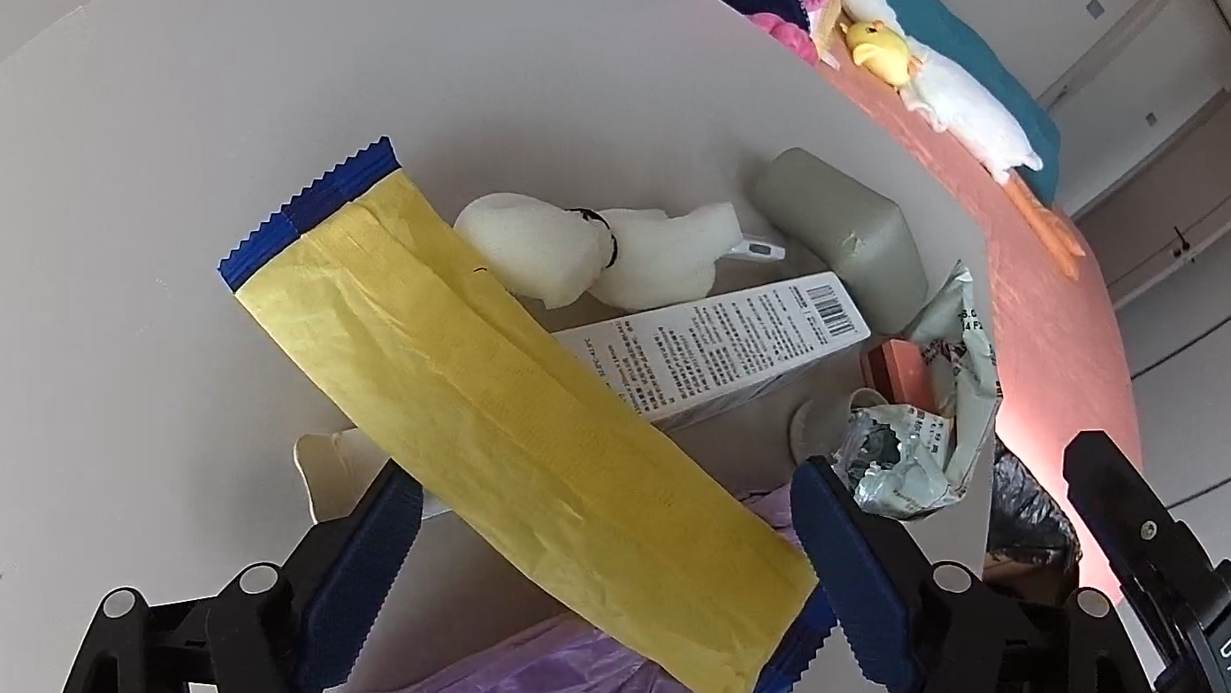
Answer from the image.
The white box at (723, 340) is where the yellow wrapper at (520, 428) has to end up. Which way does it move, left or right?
right
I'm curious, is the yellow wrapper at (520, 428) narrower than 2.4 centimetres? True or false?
False
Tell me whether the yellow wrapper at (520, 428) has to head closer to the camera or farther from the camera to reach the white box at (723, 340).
farther
